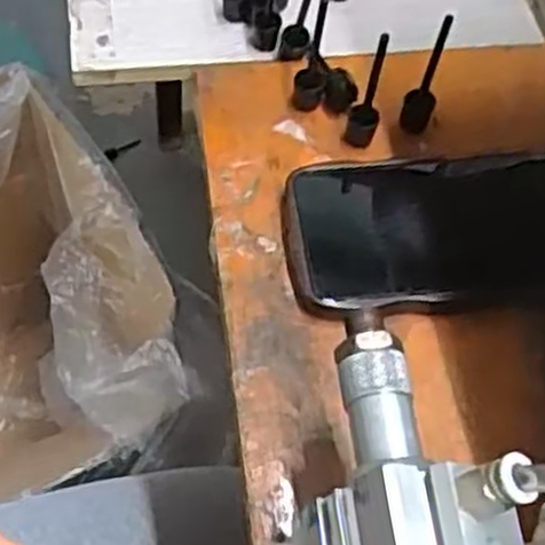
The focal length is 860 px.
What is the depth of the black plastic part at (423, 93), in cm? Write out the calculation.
Edge pixels: (449, 14), (411, 139)
Actual span ≈ 6.1 cm
Span in pixels = √((449 - 411)² + (139 - 14)²) = 131 px
Distance = focal length · actual span / span in pixels = 860 · 6.1 / 131 = 40.0 cm
